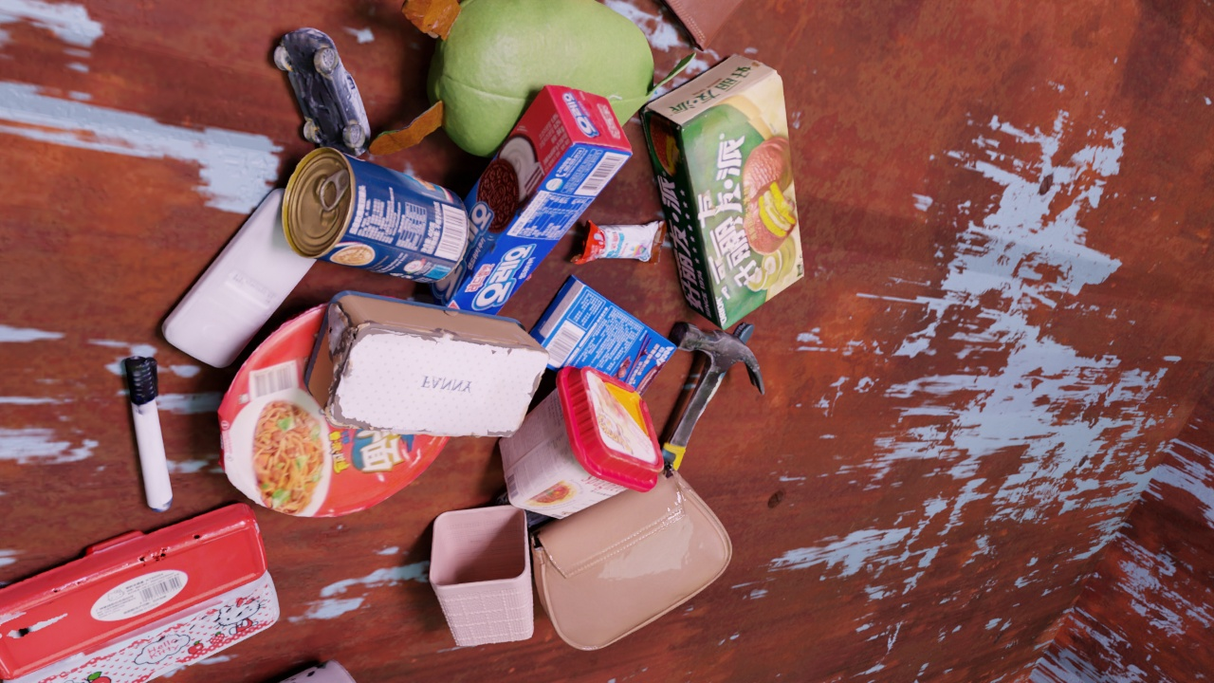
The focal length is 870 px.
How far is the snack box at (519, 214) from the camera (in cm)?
64.8
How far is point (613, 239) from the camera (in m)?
0.79
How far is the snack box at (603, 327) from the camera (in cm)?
85.1
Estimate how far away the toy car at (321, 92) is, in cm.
58.6
